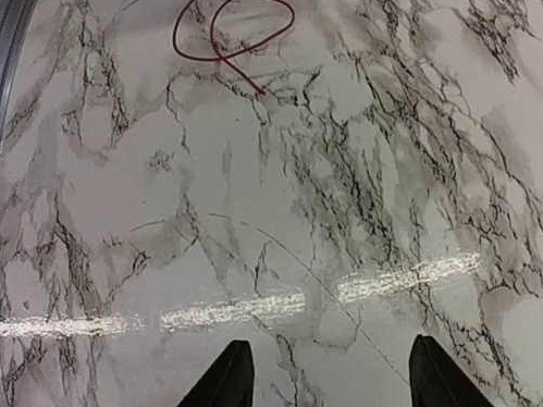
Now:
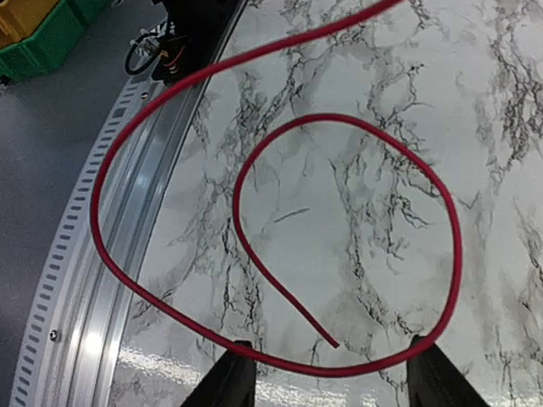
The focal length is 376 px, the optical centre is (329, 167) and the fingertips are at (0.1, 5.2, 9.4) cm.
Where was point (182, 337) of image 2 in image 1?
[49, 129]
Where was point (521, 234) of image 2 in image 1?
out of view
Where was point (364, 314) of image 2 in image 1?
[210, 47]
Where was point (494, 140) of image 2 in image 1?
out of view
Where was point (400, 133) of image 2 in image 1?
out of view
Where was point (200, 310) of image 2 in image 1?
[64, 99]
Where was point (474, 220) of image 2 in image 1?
out of view
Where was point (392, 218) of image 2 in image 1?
out of view
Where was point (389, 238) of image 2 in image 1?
out of view
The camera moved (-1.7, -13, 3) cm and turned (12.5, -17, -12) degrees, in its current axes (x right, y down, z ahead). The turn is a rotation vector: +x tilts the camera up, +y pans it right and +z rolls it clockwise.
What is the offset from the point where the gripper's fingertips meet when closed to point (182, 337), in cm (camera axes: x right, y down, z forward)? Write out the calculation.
In image 1: (49, 129)
Lens distortion: too large to triangulate
Depth ≈ 23.9 cm
Right of the camera ≈ -10.6 cm
Down from the camera ≈ 12.3 cm
Offset = (right, down, depth) − fingertips = (-10.6, 12.3, 23.9) − (0.1, 5.2, 9.4) = (-10.7, 7.1, 14.5) cm
Between the fingers? no
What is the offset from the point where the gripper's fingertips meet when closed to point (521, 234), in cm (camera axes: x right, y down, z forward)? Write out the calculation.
In image 1: out of view, so can't triangulate
Depth ≈ 24.4 cm
Right of the camera ≈ 13.9 cm
Down from the camera ≈ 4.8 cm
Offset = (right, down, depth) − fingertips = (13.9, 4.8, 24.4) − (0.1, 5.2, 9.4) = (13.8, -0.4, 15.0) cm
Between the fingers? no
